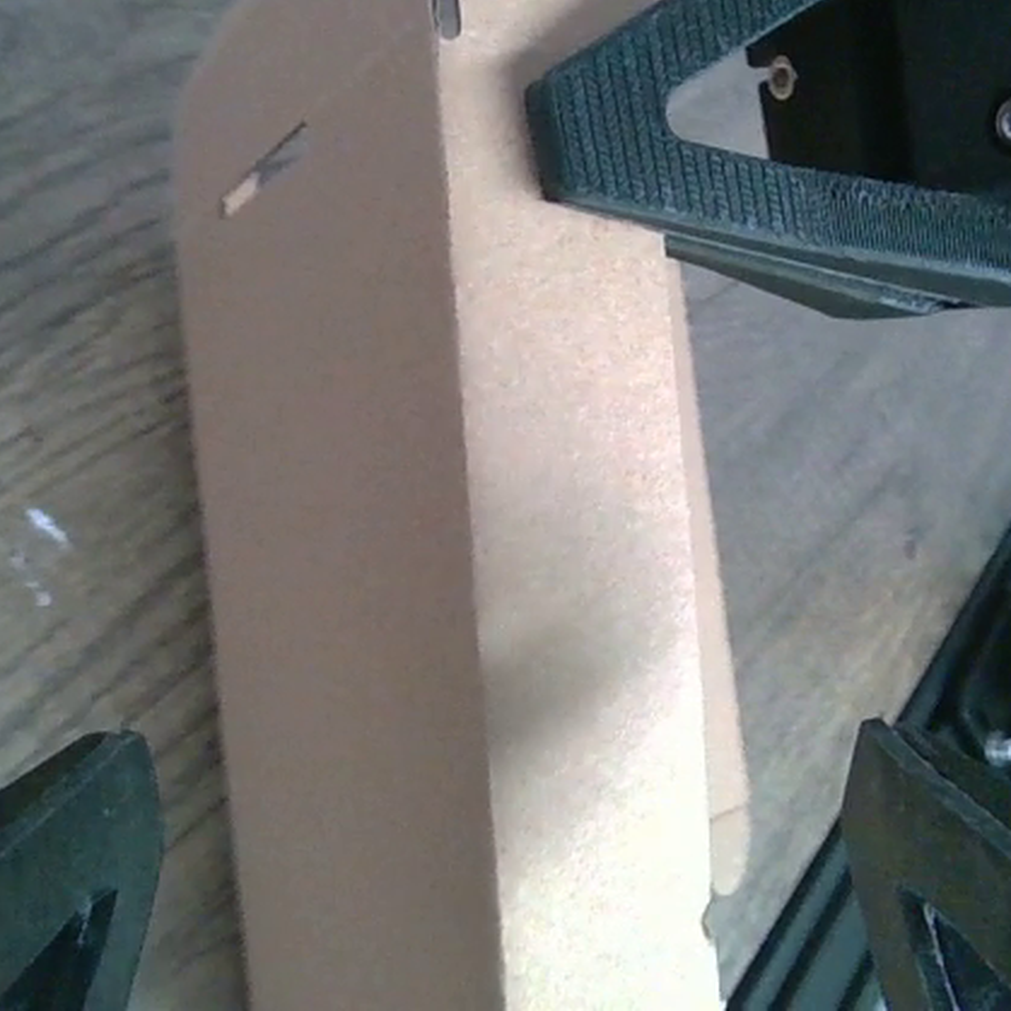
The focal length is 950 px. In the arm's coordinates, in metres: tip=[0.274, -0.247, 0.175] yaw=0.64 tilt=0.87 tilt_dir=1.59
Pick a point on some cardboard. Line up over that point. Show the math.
Cardboard: at (457, 522)
Spot straight below the gripper: (111, 717)
Offset right in the image ≈ 0.001 m
Offset up in the image ≈ 0.028 m
Image right, in the arm's axes = (cos(yaw), sin(yaw)) = (cos(0.64), sin(0.64)) = (0.802, 0.597)
Image up, in the arm's axes = (-sin(yaw), cos(yaw)) = (-0.597, 0.802)
Move = offset right × image right + offset up × image up = 0.001 × (0.802, 0.597) + 0.028 × (-0.597, 0.802) = (-0.016, 0.023) m
Target = tip + move = (0.274, -0.247) + (-0.016, 0.023) = (0.258, -0.224) m
Distance to move = √((-0.016)² + 0.023²) = 0.028 m
Already lined up (within 0.02 m)? 0.028 ≥ 0.02, so no
